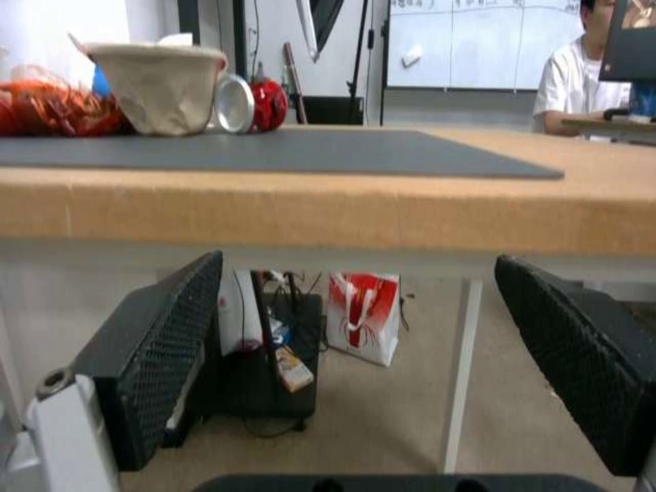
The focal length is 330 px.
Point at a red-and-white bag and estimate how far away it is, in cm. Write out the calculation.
Position in the image: (363, 299)
Endpoints: (327, 316), (398, 321)
Apparent span = √((398 - 327)² + (321 - 316)²) = 71 px
Actual span ≈ 30.4 cm
Distance = focal length · actual span / apparent span = 330 · 30.4 / 71 = 141.3 cm
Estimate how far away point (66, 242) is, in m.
0.170
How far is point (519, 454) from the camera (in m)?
1.038
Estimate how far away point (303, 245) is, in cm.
15.3
